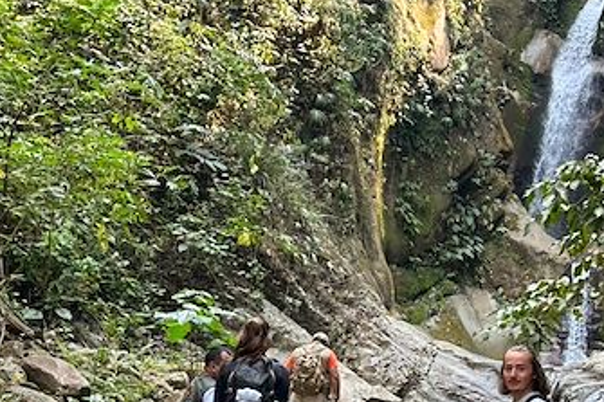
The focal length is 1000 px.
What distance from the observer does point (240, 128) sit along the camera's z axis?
1611 centimetres

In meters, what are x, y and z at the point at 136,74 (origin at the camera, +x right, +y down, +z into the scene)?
(-2.19, -1.67, 14.23)

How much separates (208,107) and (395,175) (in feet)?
32.1

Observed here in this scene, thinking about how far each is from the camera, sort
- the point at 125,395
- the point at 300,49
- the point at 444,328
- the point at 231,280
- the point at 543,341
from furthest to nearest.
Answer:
1. the point at 444,328
2. the point at 300,49
3. the point at 231,280
4. the point at 125,395
5. the point at 543,341

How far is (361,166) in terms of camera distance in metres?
21.0

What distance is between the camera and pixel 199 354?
13665mm

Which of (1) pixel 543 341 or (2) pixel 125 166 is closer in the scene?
(1) pixel 543 341

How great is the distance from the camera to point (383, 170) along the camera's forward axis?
2408 cm

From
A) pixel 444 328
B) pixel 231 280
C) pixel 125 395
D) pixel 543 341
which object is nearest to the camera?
pixel 543 341

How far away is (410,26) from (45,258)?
13.2 meters

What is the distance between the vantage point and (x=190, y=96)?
15.3 metres

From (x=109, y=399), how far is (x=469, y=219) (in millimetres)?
17171

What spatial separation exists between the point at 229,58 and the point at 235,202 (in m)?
2.12

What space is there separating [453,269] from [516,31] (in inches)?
439

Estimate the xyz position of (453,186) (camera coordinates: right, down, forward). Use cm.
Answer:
(400, -39, 2640)

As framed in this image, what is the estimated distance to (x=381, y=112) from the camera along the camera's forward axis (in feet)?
74.0

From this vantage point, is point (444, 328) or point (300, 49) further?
point (444, 328)

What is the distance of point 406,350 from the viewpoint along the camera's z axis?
1739cm

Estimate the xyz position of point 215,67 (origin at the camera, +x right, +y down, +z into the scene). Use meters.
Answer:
(-1.22, -1.92, 15.25)

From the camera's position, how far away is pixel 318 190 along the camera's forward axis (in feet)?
63.9

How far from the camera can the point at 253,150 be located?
627 inches

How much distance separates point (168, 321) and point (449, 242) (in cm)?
1415

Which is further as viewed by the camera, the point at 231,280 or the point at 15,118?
the point at 231,280
